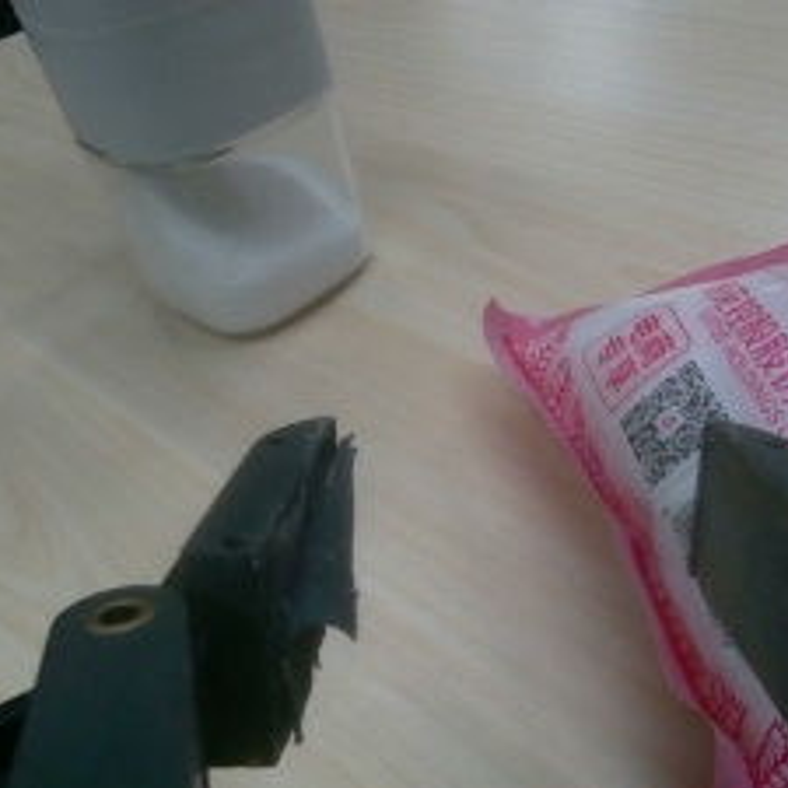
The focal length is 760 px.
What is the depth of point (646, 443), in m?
0.159
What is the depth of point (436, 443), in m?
0.219
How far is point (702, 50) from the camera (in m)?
0.390
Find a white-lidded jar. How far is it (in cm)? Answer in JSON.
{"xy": [187, 78], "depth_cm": 20.0}
